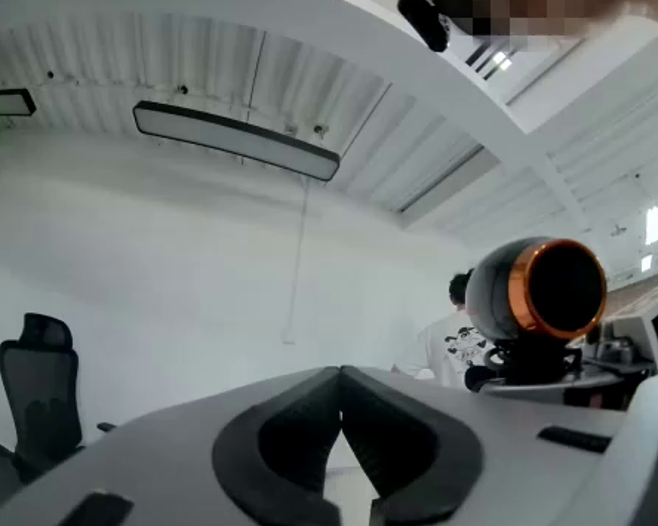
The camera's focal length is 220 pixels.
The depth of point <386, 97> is 1.1 m.
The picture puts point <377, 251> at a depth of 1.9 m.
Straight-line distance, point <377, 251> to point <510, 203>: 1.4 m.
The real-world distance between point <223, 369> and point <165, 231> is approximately 1.0 m.
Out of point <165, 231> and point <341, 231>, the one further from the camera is point <341, 231>.
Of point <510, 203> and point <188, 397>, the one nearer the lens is point <188, 397>.
